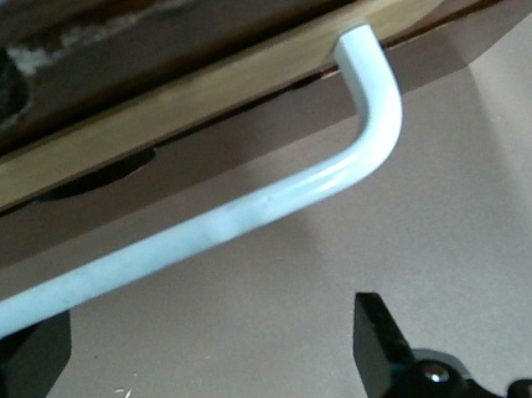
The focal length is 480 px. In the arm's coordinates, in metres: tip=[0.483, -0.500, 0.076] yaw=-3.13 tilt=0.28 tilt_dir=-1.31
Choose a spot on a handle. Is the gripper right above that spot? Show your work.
Handle: at (215, 218)
Spot straight below the gripper: (236, 287)
Offset right in the image ≈ 0.010 m, ignoring height (the point only appears left of the landing spot because of the viewpoint)
Offset up in the image ≈ 0.032 m
Image right, in the arm's axes = (cos(yaw), sin(yaw)) = (cos(-3.13), sin(-3.13)) = (-1.000, -0.012)
Image up, in the arm's axes = (-sin(yaw), cos(yaw)) = (0.012, -1.000)
Move = offset right · image right + offset up · image up = 0.010 · (-1.000, -0.012) + 0.032 · (0.012, -1.000) = (-0.010, -0.032) m
New position = tip + move = (0.483, -0.500) + (-0.010, -0.032) = (0.473, -0.532) m
Length of the move = √((-0.010)² + (-0.032)²) = 0.034 m
Lined up (within 0.02 m)? 0.034 ≥ 0.02, so no
